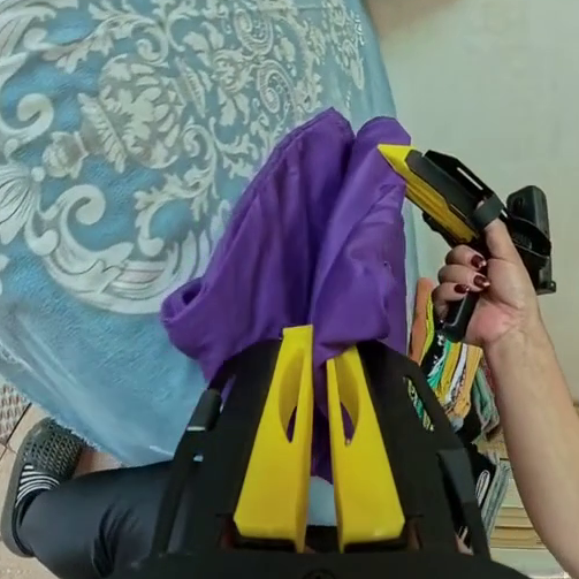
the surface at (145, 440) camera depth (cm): 20
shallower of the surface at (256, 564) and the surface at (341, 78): surface at (256, 564)
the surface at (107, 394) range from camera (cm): 16
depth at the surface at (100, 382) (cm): 15
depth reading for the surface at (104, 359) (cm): 14
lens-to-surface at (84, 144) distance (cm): 11
